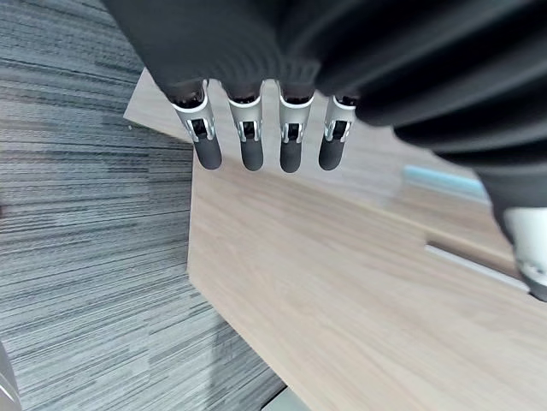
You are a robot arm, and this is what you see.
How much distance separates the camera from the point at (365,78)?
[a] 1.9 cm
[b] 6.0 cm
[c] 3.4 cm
[b]
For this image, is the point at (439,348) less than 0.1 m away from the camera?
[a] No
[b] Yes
[a]
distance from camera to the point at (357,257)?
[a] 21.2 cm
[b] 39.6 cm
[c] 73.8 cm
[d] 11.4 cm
[b]
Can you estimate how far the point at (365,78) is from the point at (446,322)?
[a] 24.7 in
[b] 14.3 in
[b]
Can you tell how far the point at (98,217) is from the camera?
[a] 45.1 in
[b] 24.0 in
[b]
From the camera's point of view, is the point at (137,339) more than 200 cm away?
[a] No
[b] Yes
[a]
